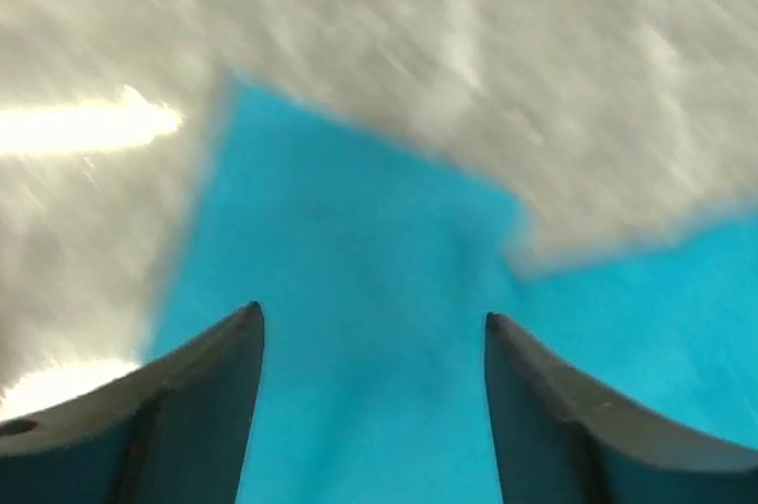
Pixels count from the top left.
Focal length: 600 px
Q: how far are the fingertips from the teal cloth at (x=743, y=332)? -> ~30.4 cm.
